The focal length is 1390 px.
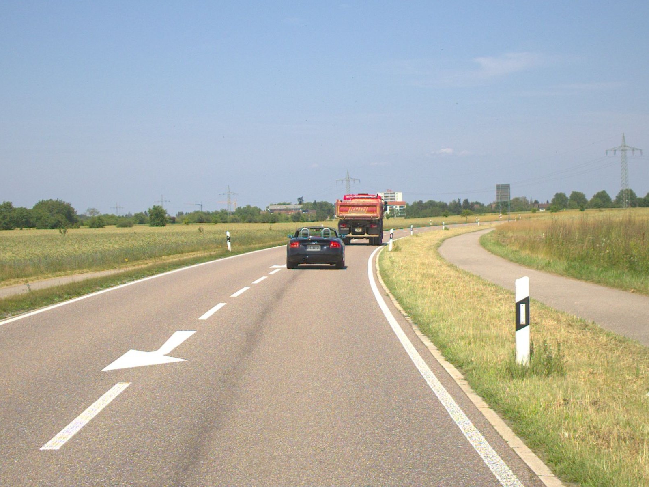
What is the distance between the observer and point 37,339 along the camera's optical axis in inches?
671

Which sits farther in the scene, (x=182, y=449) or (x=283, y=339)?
(x=283, y=339)

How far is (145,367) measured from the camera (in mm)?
14047

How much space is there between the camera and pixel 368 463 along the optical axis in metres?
8.66

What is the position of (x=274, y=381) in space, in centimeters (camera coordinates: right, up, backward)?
(-46, -128, -1297)

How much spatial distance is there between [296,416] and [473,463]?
2.22m

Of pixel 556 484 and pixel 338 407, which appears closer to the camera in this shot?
pixel 556 484

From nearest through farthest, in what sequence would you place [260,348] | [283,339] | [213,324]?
[260,348] → [283,339] → [213,324]

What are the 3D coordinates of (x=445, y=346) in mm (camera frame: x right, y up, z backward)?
(1442, -1216, -16588)

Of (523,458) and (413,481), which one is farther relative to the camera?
(523,458)

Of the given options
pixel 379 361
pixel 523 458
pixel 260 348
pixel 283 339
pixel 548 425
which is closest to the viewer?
pixel 523 458

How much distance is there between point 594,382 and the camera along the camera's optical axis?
12628 millimetres

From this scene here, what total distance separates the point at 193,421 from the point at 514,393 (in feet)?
9.51

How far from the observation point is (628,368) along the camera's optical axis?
550 inches

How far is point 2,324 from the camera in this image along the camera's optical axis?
19.4m

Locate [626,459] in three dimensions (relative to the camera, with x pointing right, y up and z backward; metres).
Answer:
(1.81, -1.29, -8.38)

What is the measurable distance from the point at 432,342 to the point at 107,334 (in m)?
4.21

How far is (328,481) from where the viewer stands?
8.16m

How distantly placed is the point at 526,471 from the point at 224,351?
25.1 ft

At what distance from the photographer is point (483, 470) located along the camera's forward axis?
8.50m

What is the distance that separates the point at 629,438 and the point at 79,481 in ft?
11.7

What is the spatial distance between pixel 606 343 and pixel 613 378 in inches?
178

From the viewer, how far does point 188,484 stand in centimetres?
799
